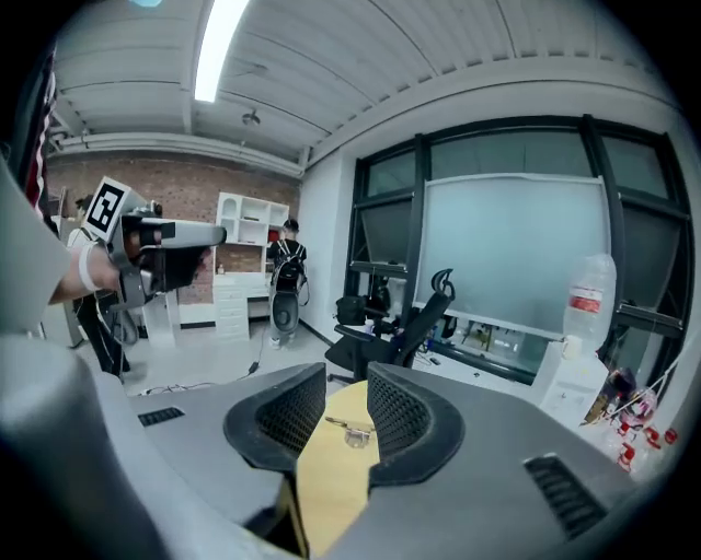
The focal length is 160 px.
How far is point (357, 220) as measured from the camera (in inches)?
82.33

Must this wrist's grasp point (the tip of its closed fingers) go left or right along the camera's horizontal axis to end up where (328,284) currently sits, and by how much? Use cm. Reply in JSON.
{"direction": "left", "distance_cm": 23.5}

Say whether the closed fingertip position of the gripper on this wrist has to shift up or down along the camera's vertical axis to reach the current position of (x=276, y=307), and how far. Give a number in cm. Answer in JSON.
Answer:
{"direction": "down", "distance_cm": 25.3}

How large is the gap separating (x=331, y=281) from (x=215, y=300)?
54.17 inches

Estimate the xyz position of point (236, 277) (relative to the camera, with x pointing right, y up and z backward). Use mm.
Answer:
(-1460, 40, -1933)

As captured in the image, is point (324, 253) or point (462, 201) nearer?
point (462, 201)

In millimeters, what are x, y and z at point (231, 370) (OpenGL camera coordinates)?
(-1107, -864, -1278)

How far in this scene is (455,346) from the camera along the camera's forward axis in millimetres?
1366

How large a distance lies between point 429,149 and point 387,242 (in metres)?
1.185

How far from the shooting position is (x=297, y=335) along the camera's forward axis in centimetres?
225.0

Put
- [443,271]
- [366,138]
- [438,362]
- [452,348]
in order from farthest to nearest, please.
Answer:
1. [366,138]
2. [452,348]
3. [438,362]
4. [443,271]

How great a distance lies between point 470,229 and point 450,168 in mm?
698

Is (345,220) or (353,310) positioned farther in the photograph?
(345,220)

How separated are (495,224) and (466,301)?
0.681 meters

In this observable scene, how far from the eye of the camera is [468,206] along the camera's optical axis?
1174 millimetres

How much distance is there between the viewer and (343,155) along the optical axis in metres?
1.860

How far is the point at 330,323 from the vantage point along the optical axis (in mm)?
2045

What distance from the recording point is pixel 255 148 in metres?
2.026

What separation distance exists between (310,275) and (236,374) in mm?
1547

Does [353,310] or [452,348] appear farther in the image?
[353,310]

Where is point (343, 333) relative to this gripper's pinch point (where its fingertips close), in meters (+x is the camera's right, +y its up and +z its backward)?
(-0.015, -0.241, -0.787)

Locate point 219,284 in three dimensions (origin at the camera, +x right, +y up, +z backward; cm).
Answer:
(-140.3, -5.1, -155.4)

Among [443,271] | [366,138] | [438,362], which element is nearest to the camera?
[443,271]

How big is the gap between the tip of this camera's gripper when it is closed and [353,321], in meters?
1.766

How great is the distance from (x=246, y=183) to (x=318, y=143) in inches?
48.40

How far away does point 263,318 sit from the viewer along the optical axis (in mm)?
2584

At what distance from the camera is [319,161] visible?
2.262 meters
